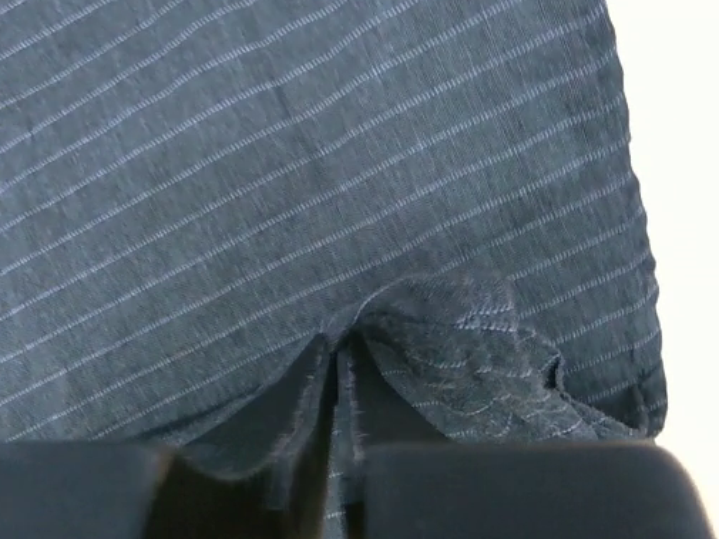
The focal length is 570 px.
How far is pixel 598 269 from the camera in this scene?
0.538 feet

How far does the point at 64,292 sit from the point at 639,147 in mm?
180

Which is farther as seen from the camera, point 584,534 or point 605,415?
point 605,415

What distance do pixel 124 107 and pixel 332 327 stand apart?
90mm

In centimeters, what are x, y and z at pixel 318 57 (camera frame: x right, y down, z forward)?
(-1.2, -6.1, 16.3)

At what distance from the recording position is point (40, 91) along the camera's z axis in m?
0.168

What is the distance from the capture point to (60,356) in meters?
0.176

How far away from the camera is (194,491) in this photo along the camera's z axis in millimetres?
35

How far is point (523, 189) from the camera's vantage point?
163 mm

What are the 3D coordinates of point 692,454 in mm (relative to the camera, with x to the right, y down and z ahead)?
(107, 59, 178)

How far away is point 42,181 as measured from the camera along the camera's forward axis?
0.559 ft

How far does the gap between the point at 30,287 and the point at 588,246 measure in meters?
0.170

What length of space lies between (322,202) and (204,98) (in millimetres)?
46

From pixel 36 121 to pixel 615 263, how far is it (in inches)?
7.01

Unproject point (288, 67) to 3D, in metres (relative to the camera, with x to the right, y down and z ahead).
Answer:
(-0.021, -0.059, 0.163)

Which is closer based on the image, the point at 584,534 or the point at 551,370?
the point at 584,534

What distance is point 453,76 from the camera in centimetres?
16.1

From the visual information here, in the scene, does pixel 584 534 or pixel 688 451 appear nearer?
pixel 584 534

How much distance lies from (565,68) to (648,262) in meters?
0.061

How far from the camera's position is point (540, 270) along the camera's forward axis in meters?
0.165

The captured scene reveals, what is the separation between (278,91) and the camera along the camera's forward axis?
0.164m
